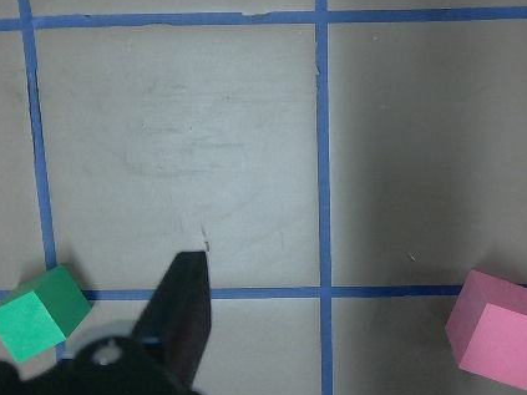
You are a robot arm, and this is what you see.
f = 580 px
Prompt: To list the green cube located at <45, 309> ahead of the pink cube located at <501, 328> when naming things across the image from one edge to the other, which edge, right or left, do you begin at?
Response: left

Prompt: For a narrow frame that holds only half the photo, right or left, which half should go in so the green cube located at <45, 309> is excluded?
Response: right

Prompt: Compared with panning right, does panning the camera left carry less or more chance of the pink cube located at <501, 328> blocking the middle of the view?
Response: less

